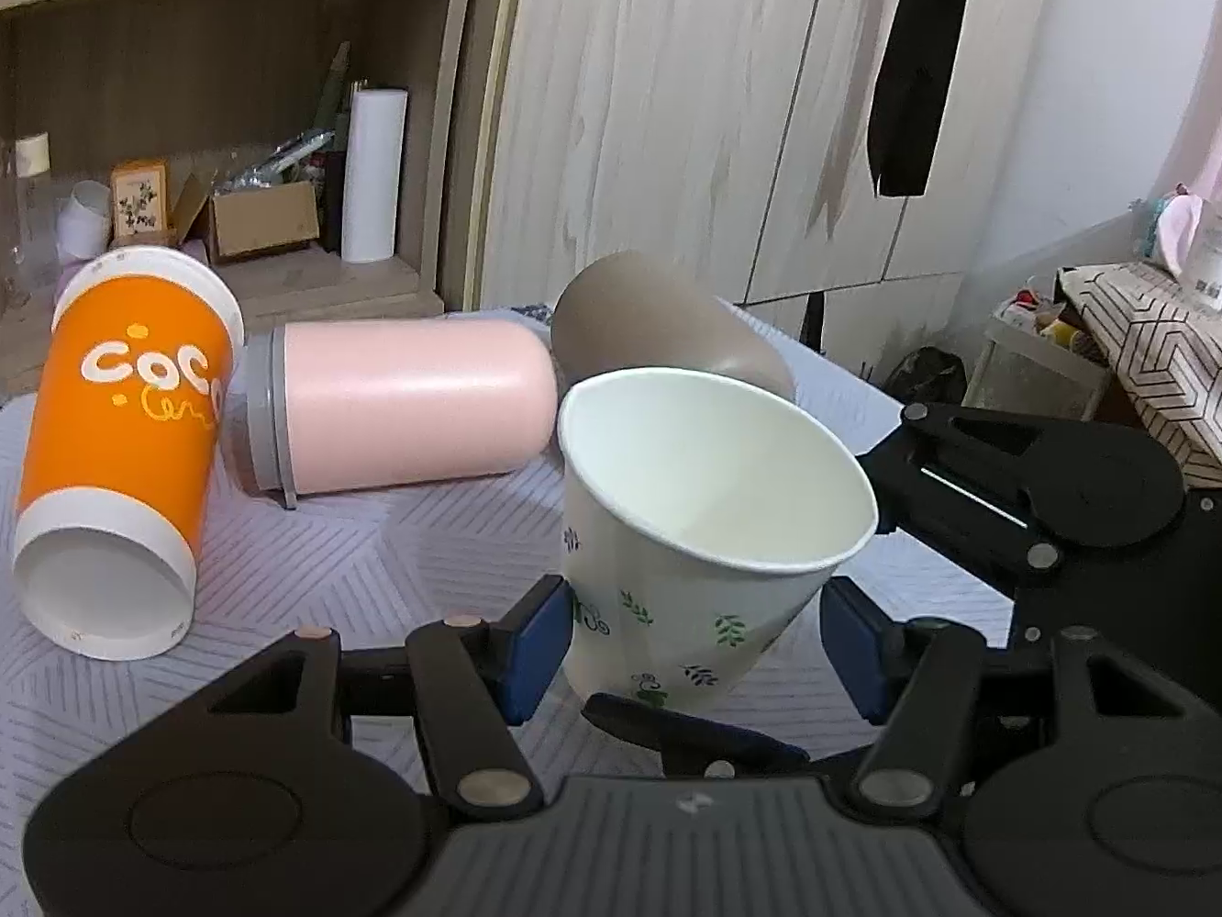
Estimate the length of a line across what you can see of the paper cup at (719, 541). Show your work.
Real size ≈ 7.5 cm
Endpoints: (715, 376), (723, 693)
Apparent size = √((723 − 715)² + (693 − 376)²) = 317 px
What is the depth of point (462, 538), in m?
0.231
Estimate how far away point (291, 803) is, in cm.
5.1
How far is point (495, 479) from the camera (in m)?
0.264
